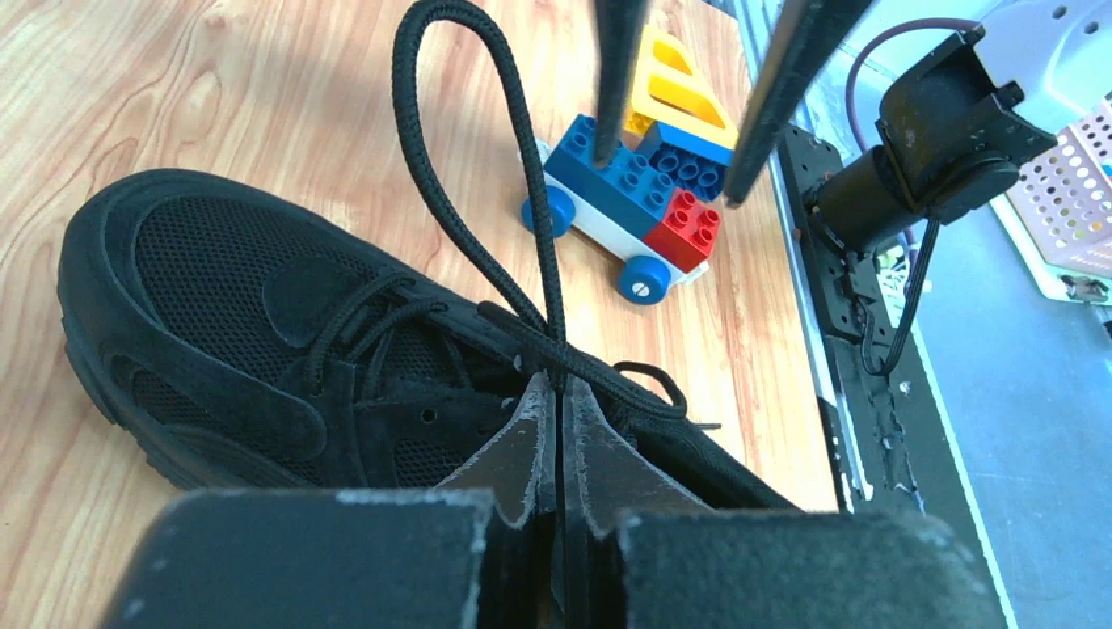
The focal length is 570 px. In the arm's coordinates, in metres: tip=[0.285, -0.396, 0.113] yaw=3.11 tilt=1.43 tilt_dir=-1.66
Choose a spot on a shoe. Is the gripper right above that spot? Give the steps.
Shoe: pixel (291, 366)
Where the gripper would land: (458, 476)
Gap right in the picture ~ -0.066 m
Gap up in the picture ~ 0.004 m
Picture right, in the arm's axes = (cos(yaw), sin(yaw)) = (cos(3.11), sin(3.11)) = (-1.000, 0.032)
Picture up, in the arm's axes = (-sin(yaw), cos(yaw)) = (-0.032, -1.000)
Move = gap right * picture right + gap up * picture up = -0.066 * (-1.000, 0.032) + 0.004 * (-0.032, -1.000) = (0.066, -0.006) m
Goal = tip + move = (0.285, -0.396) + (0.066, -0.006) = (0.351, -0.402) m
Length of the move = sqrt(0.066**2 + (-0.006)**2) = 0.066 m
Lined up (within 0.02 m)? 0.066 >= 0.02, so no
